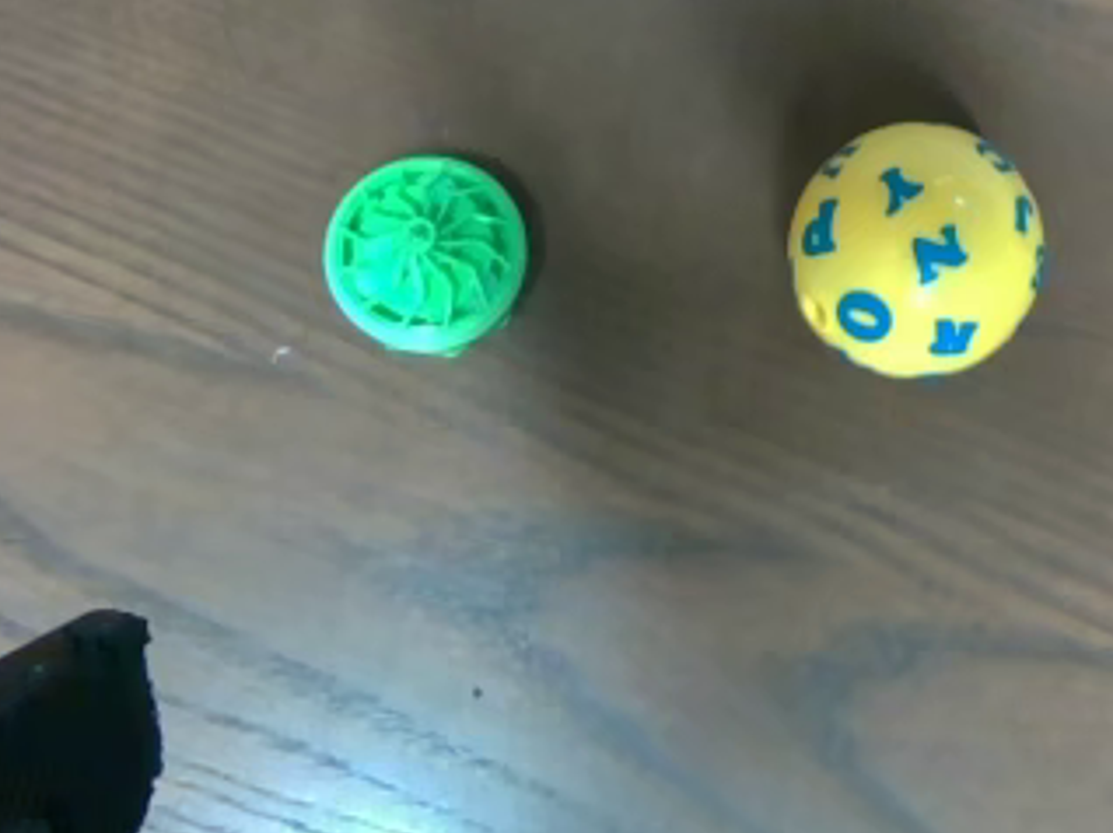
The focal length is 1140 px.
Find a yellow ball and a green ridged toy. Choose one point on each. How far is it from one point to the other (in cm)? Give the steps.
Yellow ball: at (918, 232), depth ≈ 26.6 cm
Green ridged toy: at (428, 257), depth ≈ 29.0 cm
Gap across the image ≈ 12.0 cm
Depth gap = 29.0 − 26.6 = 2.4 cm
Distance = √(gap across the image² + depth gap²) = √(12.0² + 2.4²) = 12.2 cm
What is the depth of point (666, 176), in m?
0.331
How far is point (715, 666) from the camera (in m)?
0.301
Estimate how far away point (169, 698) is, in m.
0.287
